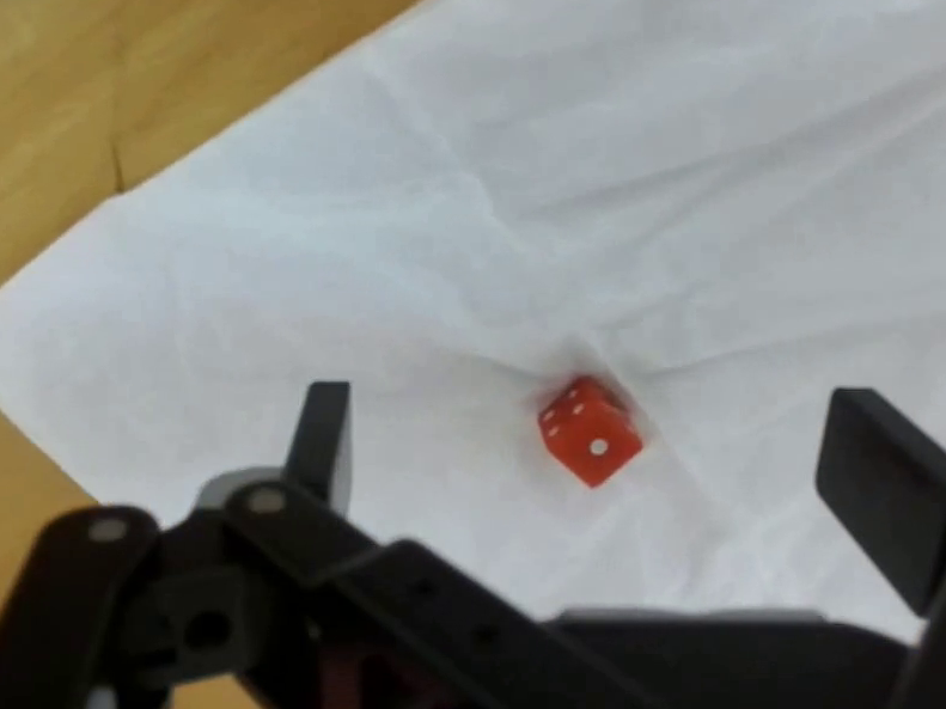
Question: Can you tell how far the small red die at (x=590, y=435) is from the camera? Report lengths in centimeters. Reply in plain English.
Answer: In this image, the depth of the small red die at (x=590, y=435) is roughly 18.4 cm.

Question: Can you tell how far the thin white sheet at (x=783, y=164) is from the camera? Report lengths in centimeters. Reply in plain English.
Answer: In this image, the depth of the thin white sheet at (x=783, y=164) is roughly 17.5 cm.

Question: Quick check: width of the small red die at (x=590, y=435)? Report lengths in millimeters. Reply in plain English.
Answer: The small red die at (x=590, y=435) is approximately 18 mm in width.

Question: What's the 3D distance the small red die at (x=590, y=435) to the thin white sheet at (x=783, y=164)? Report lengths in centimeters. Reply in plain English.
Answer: The real-world distance between the small red die at (x=590, y=435) and the thin white sheet at (x=783, y=164) is approximately 6.7 cm.

